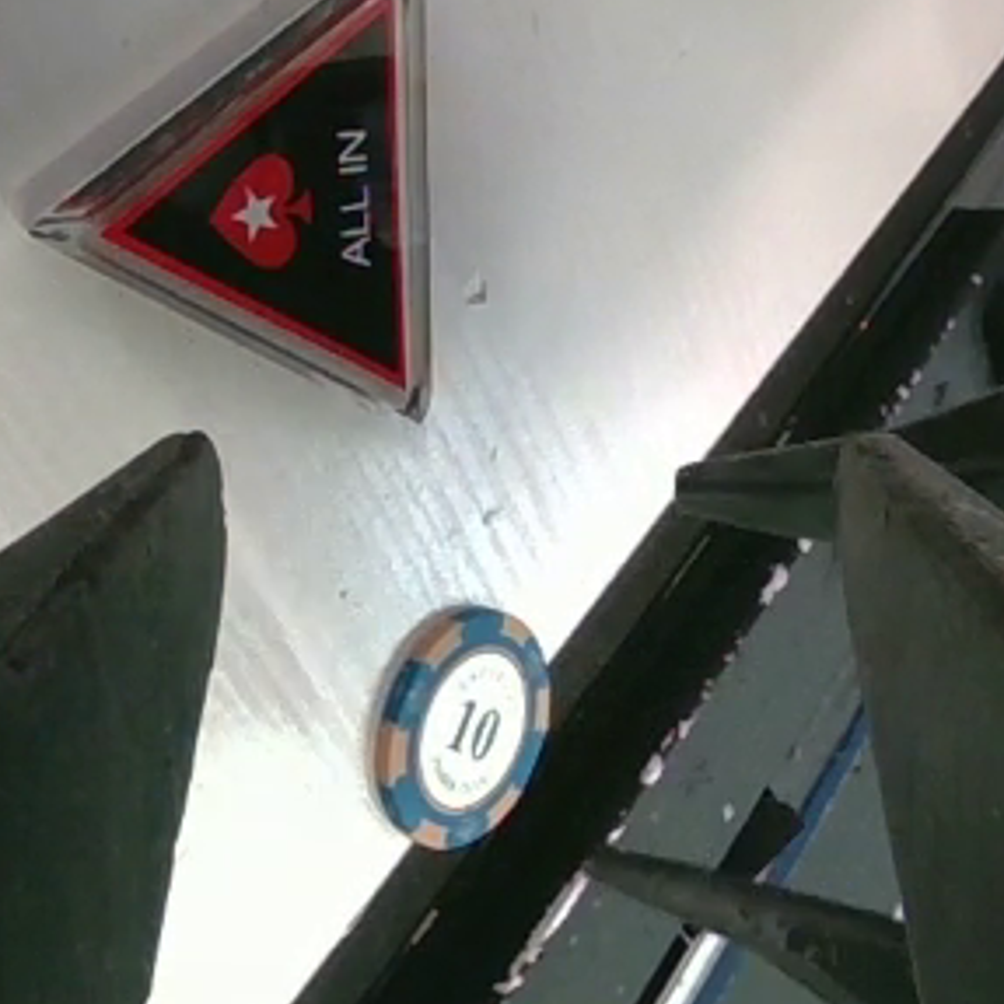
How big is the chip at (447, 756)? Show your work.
True span ≈ 4.0 cm
Edges: (418, 846), (496, 610)
Apparent span = √((496 - 418)² + (846 - 610)²) = 249 px
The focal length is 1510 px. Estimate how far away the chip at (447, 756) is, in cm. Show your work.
Depth = focal length × true span / apparent span = 1510 × 4.0 / 249 = 24.3 cm
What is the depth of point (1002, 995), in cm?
9.7
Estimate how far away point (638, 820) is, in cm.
29.7
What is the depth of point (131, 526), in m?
0.116
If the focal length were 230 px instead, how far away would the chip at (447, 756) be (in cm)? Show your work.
Depth = focal length × true span / apparent span = 230 × 4.0 / 249 = 3.7 cm
